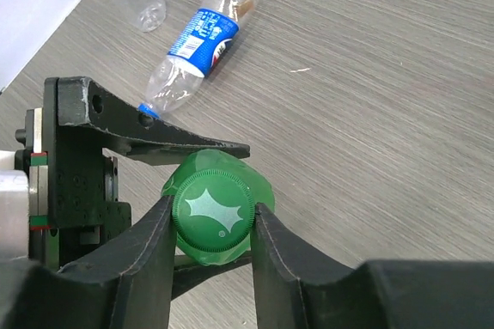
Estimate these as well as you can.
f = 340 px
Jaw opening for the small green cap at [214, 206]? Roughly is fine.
About 3 centimetres.
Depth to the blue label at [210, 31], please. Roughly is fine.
Close to 42 centimetres.
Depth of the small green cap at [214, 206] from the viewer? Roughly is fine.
About 13 centimetres from the camera.
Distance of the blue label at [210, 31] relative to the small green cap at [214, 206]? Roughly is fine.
Close to 35 centimetres.
